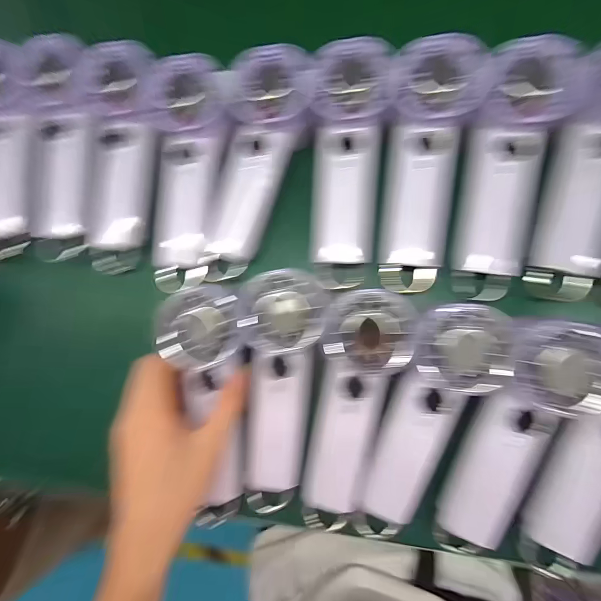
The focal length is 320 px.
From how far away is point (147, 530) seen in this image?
216mm

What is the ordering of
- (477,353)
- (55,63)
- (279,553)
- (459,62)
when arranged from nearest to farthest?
(477,353) → (459,62) → (55,63) → (279,553)

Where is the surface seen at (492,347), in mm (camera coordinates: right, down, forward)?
(130, 31, 216)

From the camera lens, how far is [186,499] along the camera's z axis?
0.228 metres

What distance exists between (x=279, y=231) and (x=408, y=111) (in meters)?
0.148

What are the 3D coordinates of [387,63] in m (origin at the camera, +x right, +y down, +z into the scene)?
(0.068, -0.185, 0.249)

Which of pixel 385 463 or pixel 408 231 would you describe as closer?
pixel 385 463

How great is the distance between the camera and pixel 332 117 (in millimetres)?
265

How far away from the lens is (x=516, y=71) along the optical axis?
23.8cm

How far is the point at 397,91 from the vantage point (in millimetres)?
251

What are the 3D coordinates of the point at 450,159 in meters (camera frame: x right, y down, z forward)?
(0.122, -0.114, 0.260)

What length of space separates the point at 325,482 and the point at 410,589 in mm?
157

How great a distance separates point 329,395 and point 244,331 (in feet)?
0.276

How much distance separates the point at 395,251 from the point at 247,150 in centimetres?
15.5

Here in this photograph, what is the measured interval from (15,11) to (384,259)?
2.976 ft

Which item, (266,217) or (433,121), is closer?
(433,121)

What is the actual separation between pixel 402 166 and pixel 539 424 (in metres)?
0.221

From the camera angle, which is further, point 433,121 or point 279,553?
point 279,553

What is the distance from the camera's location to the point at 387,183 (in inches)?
10.78

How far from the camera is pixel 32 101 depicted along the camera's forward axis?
0.295m

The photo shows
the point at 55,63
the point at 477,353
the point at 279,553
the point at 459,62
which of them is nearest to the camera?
the point at 477,353

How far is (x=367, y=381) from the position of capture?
0.243 metres

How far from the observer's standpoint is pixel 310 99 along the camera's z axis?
0.851 feet
